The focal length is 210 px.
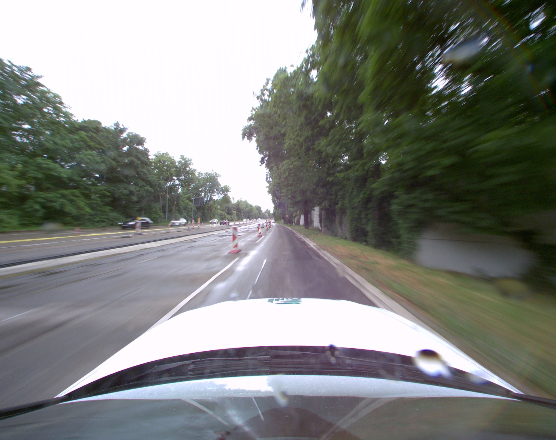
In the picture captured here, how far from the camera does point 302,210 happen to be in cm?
3004

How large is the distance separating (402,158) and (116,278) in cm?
806

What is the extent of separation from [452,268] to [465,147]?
3.98m

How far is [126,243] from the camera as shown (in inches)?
493

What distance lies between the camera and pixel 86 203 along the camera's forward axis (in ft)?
87.4

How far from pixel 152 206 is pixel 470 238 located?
4737 centimetres

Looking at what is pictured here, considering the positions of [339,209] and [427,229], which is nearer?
[427,229]

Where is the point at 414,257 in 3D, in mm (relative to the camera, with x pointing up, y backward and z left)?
(-1312, -7064, -4516)

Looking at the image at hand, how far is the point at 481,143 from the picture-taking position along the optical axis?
392cm

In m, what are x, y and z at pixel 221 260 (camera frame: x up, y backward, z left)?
(-1.59, -8.03, 2.33)

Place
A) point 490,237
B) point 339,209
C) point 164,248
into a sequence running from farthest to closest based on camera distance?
point 339,209
point 164,248
point 490,237

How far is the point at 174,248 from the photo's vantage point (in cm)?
1182

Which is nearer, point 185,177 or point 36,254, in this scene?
point 36,254

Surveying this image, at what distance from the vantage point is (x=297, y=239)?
1635 centimetres

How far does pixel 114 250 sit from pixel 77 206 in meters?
22.4

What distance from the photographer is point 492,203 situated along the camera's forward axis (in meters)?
5.25

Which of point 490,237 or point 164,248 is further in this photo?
point 164,248

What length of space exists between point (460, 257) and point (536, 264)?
1.64 m

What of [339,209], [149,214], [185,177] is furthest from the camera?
[185,177]

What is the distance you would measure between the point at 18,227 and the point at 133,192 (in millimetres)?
13715

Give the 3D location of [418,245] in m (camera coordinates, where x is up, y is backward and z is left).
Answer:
(-0.89, -7.07, -4.64)

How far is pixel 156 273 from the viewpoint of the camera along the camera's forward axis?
6.04m

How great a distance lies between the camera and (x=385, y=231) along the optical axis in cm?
1428
